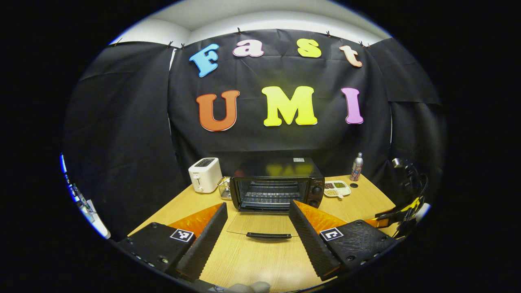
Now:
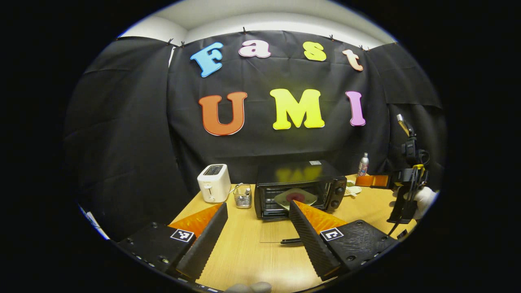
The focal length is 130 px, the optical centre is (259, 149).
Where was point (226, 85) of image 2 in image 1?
[221, 84]
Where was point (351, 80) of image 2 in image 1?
[348, 76]
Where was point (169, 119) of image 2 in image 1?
[169, 116]
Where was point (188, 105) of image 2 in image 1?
[186, 103]
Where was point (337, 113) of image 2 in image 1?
[331, 110]
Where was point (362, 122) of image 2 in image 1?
[359, 120]
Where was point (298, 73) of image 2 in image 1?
[291, 70]
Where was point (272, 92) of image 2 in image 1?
[263, 90]
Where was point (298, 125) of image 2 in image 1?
[289, 122]
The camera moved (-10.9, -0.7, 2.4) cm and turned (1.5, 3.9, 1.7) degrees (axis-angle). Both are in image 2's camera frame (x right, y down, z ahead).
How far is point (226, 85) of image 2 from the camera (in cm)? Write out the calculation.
In image 1: (221, 84)
Lens distortion: too large to triangulate
Estimated depth: about 71.3 cm
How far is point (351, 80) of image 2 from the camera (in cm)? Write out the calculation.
In image 1: (348, 76)
Lens distortion: too large to triangulate
Estimated depth: about 64.3 cm
